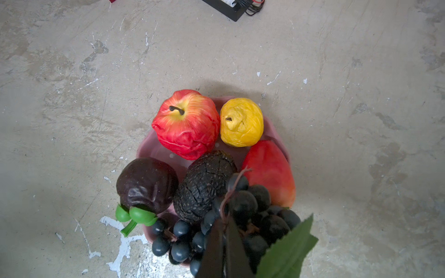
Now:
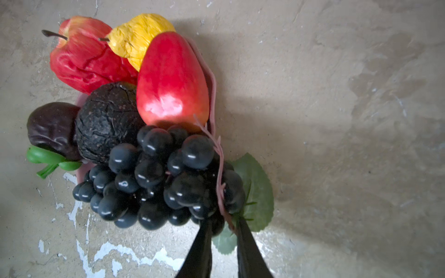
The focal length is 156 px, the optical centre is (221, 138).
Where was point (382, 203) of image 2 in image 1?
[389, 250]
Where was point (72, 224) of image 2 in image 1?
[114, 275]
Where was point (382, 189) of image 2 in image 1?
[389, 241]
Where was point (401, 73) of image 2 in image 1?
[395, 168]
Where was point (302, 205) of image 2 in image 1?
[343, 252]
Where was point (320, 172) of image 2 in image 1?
[354, 228]
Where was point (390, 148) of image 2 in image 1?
[392, 215]
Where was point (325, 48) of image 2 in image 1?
[354, 142]
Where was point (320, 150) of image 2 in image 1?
[353, 213]
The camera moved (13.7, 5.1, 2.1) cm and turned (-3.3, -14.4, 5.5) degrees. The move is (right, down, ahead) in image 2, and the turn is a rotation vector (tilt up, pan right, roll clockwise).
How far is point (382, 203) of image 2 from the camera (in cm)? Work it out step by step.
Same point in image 1: (389, 250)
Lens distortion: small, but non-square pixels can throw off triangulation
Depth ≈ 11.7 cm
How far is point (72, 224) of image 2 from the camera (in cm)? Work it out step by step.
Same point in image 1: (114, 275)
Lens distortion: small, but non-square pixels can throw off triangulation
Depth ≈ 21.0 cm
